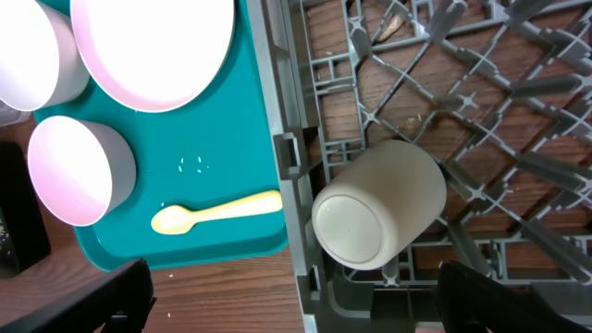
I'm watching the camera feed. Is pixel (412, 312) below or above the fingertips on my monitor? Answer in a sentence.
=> Pixel (412, 312) appears below the fingertips in the picture.
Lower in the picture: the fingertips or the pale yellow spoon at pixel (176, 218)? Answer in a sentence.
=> In the picture, the fingertips appear lower than the pale yellow spoon at pixel (176, 218).
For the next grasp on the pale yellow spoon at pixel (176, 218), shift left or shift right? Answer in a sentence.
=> To bring the tool in line with the pale yellow spoon at pixel (176, 218), nudge it left.
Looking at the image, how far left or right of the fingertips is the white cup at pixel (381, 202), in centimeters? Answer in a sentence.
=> The left/right gap between the gripper fingers and the white cup at pixel (381, 202) measures 4.8 centimeters to the right.
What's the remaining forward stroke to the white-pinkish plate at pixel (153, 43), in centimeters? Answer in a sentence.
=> Along the tool axis, the white-pinkish plate at pixel (153, 43) sits beyond the tool tip by 26.1 centimeters.
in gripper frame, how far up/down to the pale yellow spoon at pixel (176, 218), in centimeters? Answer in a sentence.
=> The up/down offset of the pale yellow spoon at pixel (176, 218) from the tool axis, in the end effector's frame, is 12.0 centimeters down.
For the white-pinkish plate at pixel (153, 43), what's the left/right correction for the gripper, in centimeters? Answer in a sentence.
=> The left-right offset of the white-pinkish plate at pixel (153, 43) with respect to the end effector is 14.7 centimeters to the left.
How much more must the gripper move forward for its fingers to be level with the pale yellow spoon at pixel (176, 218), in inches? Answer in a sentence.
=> The along-axis distance from the fingertips to the pale yellow spoon at pixel (176, 218) works out to 8.0 inches.
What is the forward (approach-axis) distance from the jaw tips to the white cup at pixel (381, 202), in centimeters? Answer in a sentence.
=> The forward offset of the white cup at pixel (381, 202) from the gripper's fingertips along the gripper's axis is 6.9 centimeters.
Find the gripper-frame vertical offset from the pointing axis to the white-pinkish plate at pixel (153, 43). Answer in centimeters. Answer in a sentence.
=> In the end effector's frame, the vertical correction needed to align with the white-pinkish plate at pixel (153, 43) is 5.8 centimeters up.
